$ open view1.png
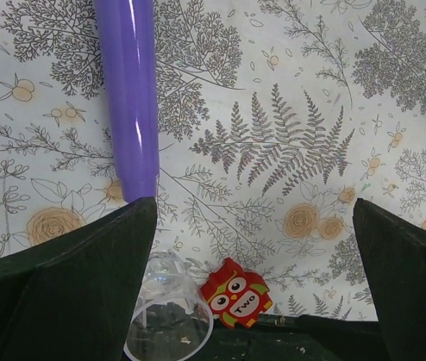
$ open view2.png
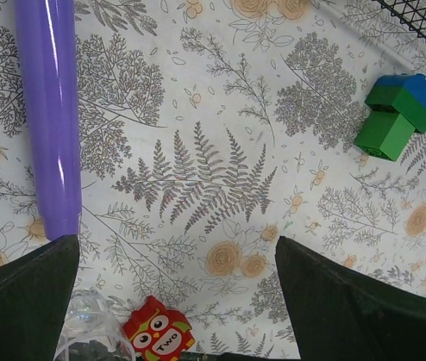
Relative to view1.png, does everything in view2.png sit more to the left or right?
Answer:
left
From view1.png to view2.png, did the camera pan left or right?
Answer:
right
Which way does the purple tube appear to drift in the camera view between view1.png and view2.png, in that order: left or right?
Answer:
left
